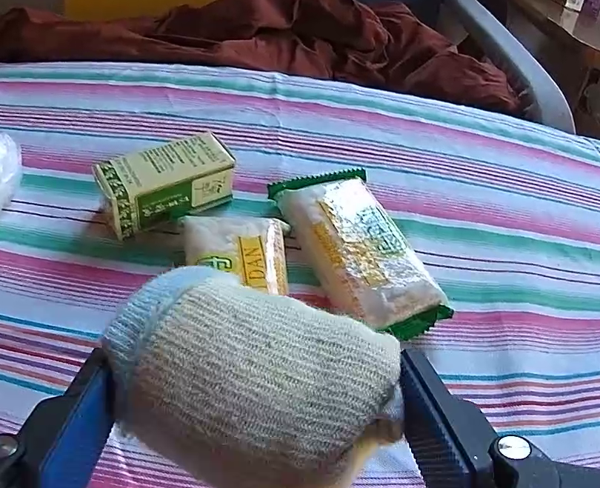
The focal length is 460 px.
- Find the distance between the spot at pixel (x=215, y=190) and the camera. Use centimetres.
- 24.3 cm.
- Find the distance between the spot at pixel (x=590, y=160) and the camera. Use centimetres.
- 37.3 cm.
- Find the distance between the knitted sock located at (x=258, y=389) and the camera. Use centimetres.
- 9.6 cm.
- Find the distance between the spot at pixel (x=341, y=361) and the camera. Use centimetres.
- 10.2 cm.
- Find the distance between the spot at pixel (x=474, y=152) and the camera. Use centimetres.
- 33.5 cm.
